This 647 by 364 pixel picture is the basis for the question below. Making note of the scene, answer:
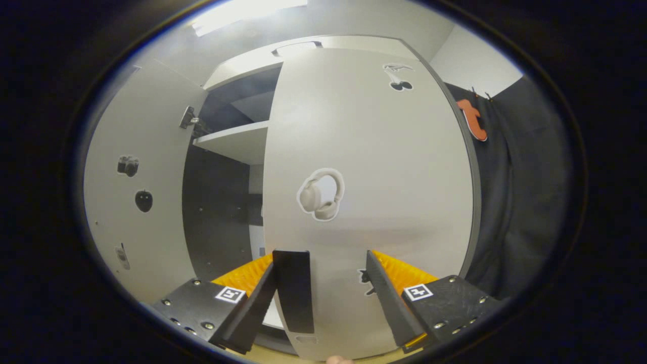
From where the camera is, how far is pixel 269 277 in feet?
0.33

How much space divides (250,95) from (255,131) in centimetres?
19.7

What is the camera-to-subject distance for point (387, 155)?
0.16 metres

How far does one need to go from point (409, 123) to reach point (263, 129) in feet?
0.76

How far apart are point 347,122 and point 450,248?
20.9 cm

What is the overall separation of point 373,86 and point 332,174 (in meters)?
0.15

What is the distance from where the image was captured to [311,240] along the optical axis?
0.15m

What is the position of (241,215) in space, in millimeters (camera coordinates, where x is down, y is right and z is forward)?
(104, -262, 454)

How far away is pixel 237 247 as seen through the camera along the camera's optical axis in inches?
16.20

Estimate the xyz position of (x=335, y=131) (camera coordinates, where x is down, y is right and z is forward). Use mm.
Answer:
(-68, 12, 170)

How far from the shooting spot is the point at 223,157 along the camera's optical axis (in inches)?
15.21

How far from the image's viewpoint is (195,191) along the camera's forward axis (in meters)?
0.29

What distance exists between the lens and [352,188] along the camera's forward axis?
6.24 inches

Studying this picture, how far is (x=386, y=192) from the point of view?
0.15 metres

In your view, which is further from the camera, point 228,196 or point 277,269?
point 228,196

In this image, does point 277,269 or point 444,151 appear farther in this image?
point 444,151

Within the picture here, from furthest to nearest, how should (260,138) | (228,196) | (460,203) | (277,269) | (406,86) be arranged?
(228,196) → (260,138) → (406,86) → (460,203) → (277,269)

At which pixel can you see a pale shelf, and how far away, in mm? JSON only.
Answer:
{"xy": [237, 141], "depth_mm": 303}
